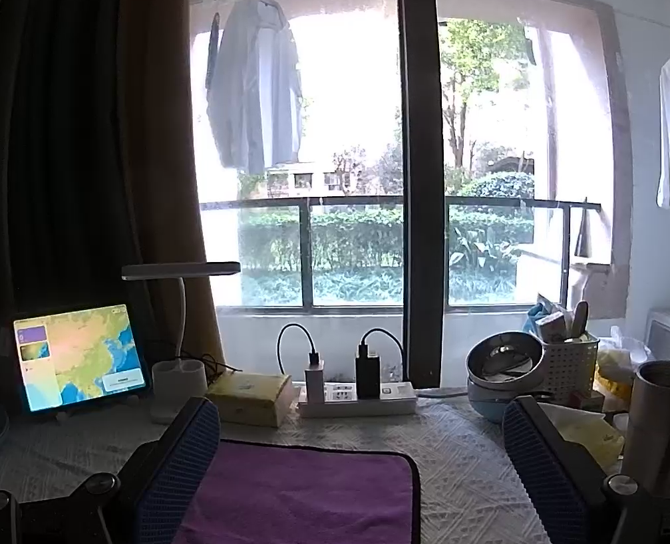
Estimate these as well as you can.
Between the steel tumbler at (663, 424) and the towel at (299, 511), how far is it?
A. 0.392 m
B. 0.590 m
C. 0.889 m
A. 0.392 m

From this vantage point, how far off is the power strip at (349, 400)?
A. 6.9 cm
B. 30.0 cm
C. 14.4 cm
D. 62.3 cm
D. 62.3 cm

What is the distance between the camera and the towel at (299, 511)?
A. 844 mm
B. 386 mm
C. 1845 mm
B. 386 mm

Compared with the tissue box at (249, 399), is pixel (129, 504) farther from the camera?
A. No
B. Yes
A. No

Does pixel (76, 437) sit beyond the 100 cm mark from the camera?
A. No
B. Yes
A. No

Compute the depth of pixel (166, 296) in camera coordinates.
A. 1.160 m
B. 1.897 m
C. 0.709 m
C. 0.709 m

